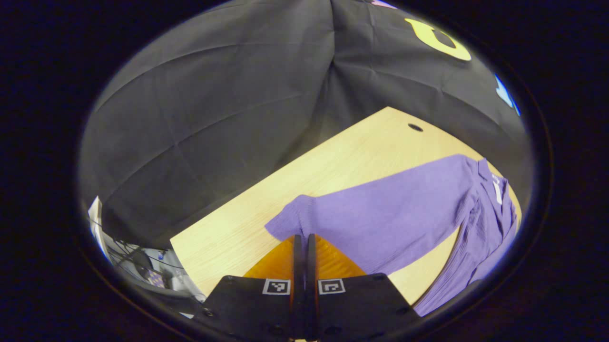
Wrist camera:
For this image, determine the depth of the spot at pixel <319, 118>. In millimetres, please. 979 millimetres
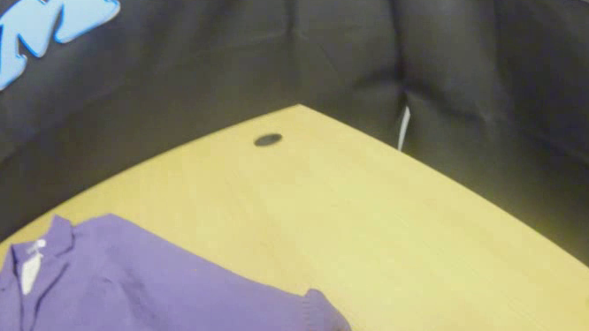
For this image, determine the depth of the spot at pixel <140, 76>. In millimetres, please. 489 millimetres
